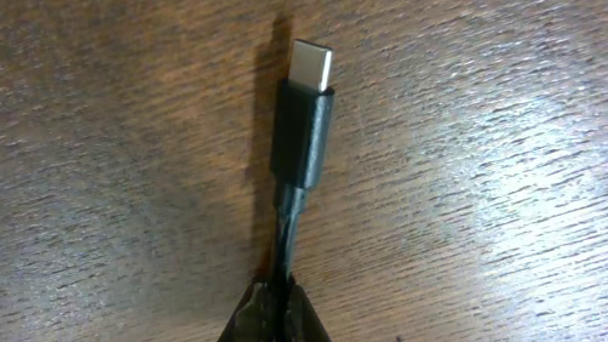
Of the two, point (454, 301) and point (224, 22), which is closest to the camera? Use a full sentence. Point (454, 301) and point (224, 22) differ in depth, and the closer of them is point (224, 22).
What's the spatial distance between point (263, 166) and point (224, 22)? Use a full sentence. The vector from point (263, 166) to point (224, 22) has a length of 30 mm.
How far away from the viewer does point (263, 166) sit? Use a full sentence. The distance from the camera to point (263, 166) comes out to 83 mm.
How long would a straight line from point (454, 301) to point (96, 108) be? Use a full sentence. Measured point to point, point (454, 301) and point (96, 108) are 98 mm apart.
